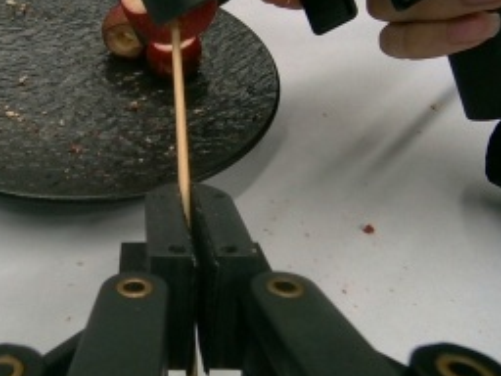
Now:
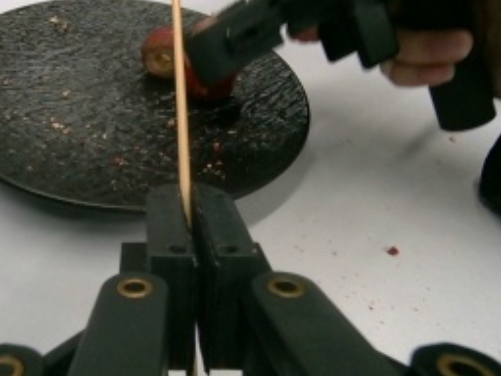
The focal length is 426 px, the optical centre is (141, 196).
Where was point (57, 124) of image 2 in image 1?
[12, 112]
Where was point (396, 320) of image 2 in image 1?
[371, 302]
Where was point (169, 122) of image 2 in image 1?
[131, 104]
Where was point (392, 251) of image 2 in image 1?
[368, 230]
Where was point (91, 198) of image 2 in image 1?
[40, 190]
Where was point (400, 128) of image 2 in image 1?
[379, 98]
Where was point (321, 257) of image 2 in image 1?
[293, 239]
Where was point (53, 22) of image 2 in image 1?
[10, 4]
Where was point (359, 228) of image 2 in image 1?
[333, 206]
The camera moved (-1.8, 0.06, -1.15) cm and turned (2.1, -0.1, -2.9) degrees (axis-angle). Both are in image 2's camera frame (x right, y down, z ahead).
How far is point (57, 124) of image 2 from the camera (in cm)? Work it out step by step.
In image 1: (12, 112)
Lens distortion: small
With the camera's turn undone = (12, 112) rotated by (-2.1, 0.1, 2.9) degrees = (18, 122)
Parallax in x = 18 − 57 = -39 px
Pixels from centre = 18 − 141 = -123 px
Depth = (focal length × move right − pixels from centre × move ahead) / parallax = (426 × (-1.8) − (-123) × (-1.15)) / (-39) = (-766.8 − 141.45) / (-39) = -908.25 / (-39) = 23.3 cm
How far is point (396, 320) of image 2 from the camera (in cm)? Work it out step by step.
In image 1: (371, 302)
Lens distortion: small
With the camera's turn undone = (371, 302) rotated by (-2.1, 0.1, 2.9) degrees = (368, 331)
Parallax in x = 368 − 396 = -28 px
Pixels from centre = 368 − 141 = 227 px
Depth = (focal length × move right − pixels from centre × move ahead) / parallax = (426 × (-1.8) − 227 × (-1.15)) / (-28) = (-766.8 − (-261.05)) / (-28) = -505.75 / (-28) = 18.1 cm
